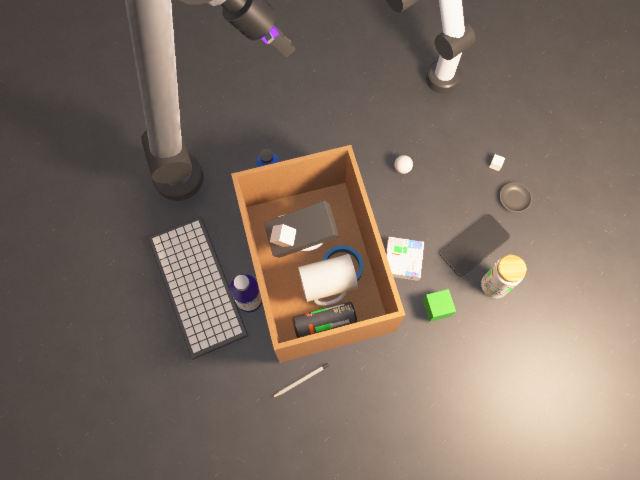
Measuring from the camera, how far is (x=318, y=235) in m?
1.284

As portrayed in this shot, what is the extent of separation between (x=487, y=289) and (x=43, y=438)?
0.988m

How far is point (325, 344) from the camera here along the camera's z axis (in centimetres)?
126.3

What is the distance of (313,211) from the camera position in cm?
129.4

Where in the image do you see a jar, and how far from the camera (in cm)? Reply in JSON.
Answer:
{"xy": [503, 276], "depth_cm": 124.6}

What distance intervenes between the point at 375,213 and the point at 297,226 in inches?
9.01

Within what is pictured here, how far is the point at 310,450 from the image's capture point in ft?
4.165

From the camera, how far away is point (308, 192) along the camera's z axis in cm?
145.6

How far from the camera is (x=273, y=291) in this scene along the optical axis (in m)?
1.377

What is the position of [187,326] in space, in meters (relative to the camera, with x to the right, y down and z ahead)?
(-0.287, 0.187, 1.338)

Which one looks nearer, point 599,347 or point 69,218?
point 599,347

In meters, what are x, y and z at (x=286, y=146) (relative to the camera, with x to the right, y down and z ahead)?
(-0.081, -0.227, 1.499)

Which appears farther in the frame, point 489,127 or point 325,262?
point 489,127

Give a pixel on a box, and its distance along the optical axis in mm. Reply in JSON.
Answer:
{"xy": [405, 257], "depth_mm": 1378}

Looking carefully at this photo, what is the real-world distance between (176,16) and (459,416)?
1216 millimetres

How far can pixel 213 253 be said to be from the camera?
139.5 centimetres

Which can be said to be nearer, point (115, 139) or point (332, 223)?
point (332, 223)

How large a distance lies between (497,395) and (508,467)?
143 millimetres

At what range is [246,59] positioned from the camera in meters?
1.582
